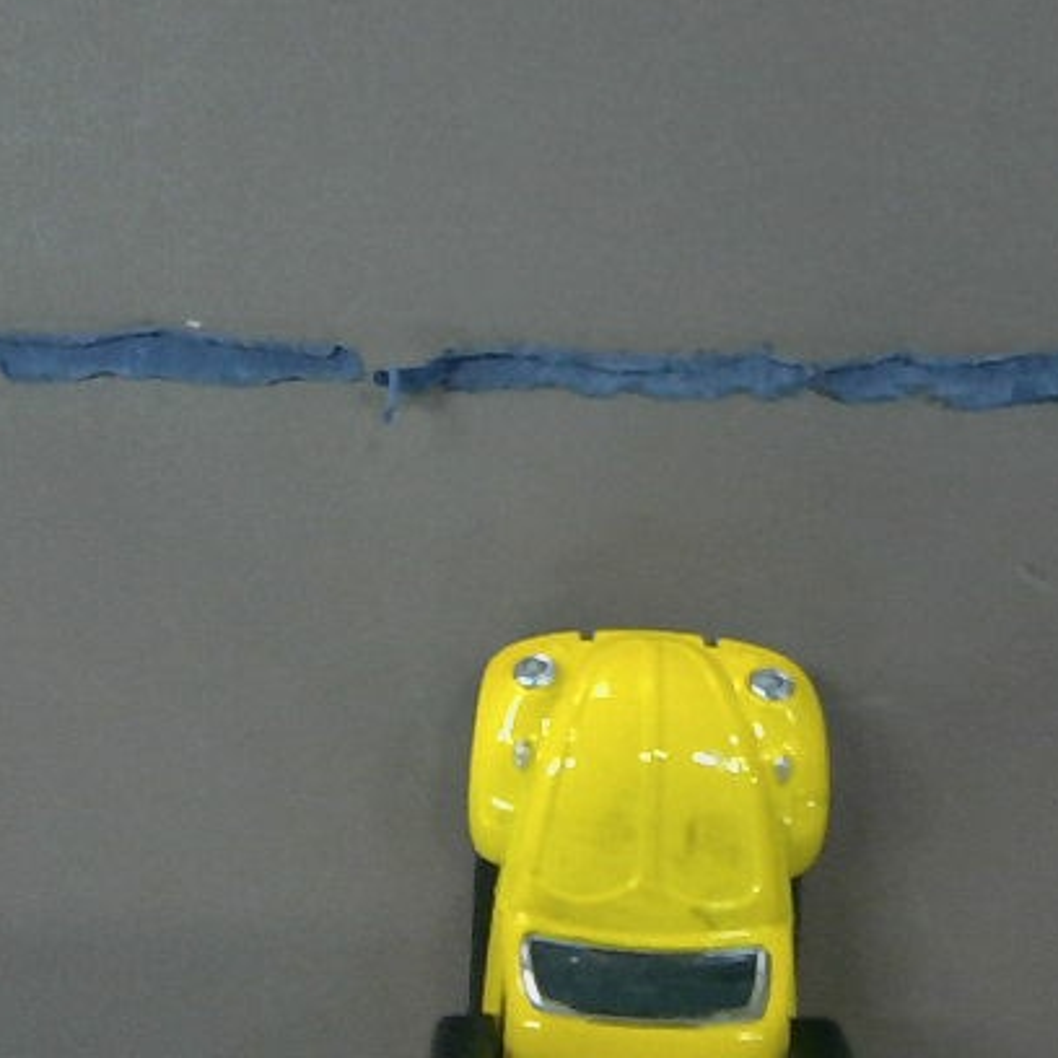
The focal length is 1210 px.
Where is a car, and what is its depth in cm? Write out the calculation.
Position in the image: (649, 766)
Edges: (473, 844), (820, 844)
Apparent size = 820 - 473 = 347 px
True size ≈ 4.3 cm
Depth = focal length * true size / apparent size = 1210 * 4.3 / 347 = 15.0 cm
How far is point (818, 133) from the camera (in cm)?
18.0
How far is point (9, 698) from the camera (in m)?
0.18
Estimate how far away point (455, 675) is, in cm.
18.0
